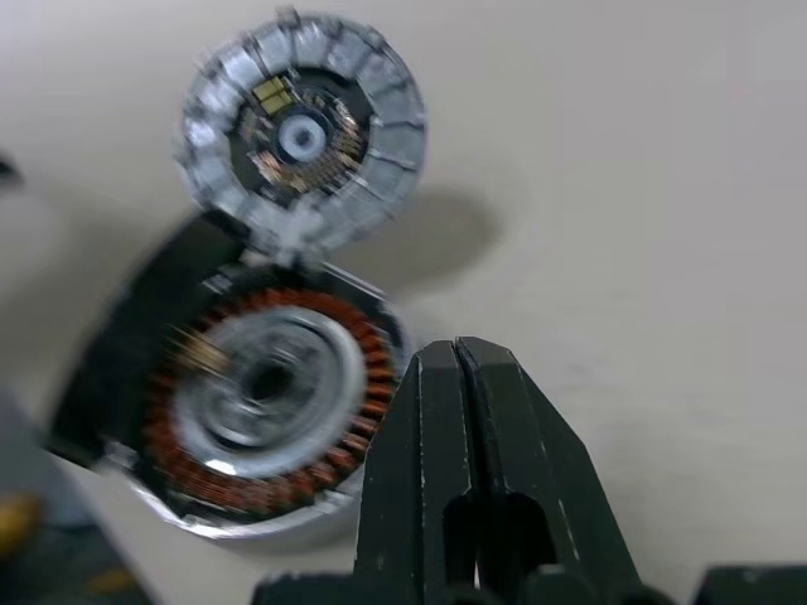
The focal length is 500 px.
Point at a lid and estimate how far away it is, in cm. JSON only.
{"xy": [304, 139], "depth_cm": 18.0}
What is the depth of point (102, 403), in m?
0.14
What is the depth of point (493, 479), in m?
0.07
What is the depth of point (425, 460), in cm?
6.6
